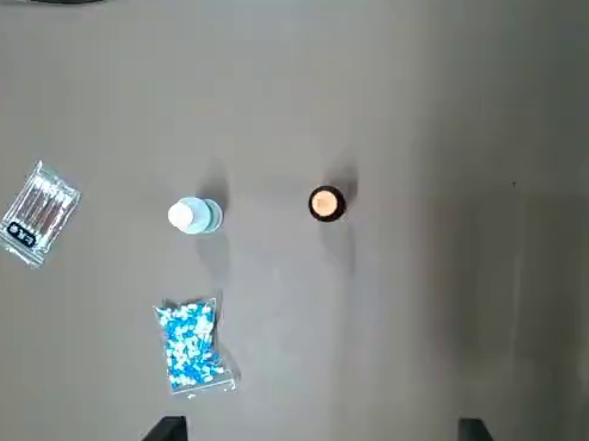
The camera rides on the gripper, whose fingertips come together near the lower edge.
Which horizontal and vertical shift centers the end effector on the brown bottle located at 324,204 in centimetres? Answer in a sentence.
The offset is 2.8 centimeters to the left and 8.4 centimeters up.
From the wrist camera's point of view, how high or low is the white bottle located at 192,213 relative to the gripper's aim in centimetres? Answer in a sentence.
It's 7.4 centimeters up.
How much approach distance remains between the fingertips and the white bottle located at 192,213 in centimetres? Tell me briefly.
40.1 centimeters or so.
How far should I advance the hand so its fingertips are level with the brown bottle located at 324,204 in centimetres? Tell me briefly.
Looks like 39.6 centimeters.
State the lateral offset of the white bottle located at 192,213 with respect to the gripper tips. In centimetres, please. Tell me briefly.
Something like 18.5 centimeters to the left.
